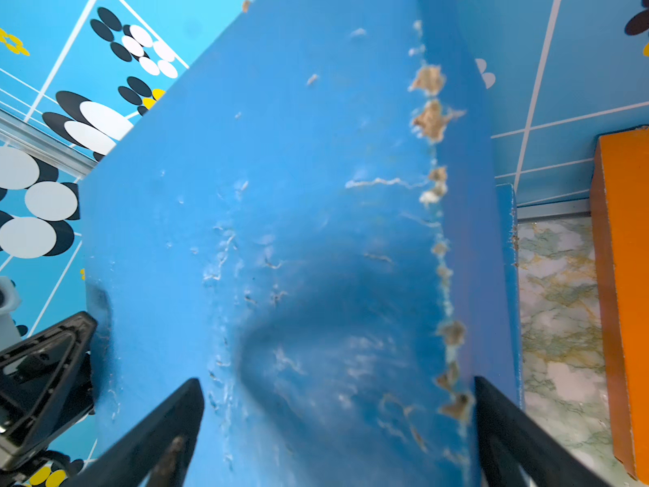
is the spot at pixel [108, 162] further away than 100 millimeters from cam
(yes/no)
yes

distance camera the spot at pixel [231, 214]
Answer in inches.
roughly 4.5 inches

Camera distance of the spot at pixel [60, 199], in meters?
roughly 0.602 meters

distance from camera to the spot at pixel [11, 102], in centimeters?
roughly 46.4 centimeters

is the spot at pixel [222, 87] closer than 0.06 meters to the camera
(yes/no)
no

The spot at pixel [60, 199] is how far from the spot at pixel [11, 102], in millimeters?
roughly 198 millimeters

